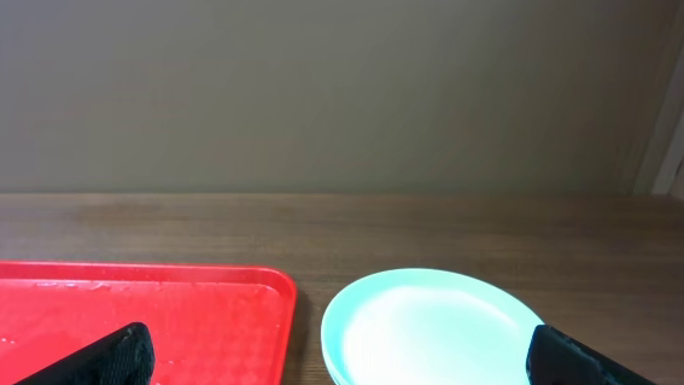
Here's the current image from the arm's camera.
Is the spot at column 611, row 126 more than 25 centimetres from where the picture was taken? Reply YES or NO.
YES.
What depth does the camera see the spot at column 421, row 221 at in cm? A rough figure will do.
55 centimetres.
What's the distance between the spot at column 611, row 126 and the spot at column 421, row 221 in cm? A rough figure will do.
35 centimetres.
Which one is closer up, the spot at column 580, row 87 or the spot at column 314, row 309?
The spot at column 314, row 309.
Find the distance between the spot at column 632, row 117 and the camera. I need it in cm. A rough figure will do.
61 centimetres.
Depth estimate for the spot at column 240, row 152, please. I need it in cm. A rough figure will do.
62 centimetres.
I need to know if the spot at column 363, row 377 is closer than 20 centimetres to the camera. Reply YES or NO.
NO.
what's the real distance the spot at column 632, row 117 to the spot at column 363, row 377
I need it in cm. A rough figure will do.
60 centimetres.
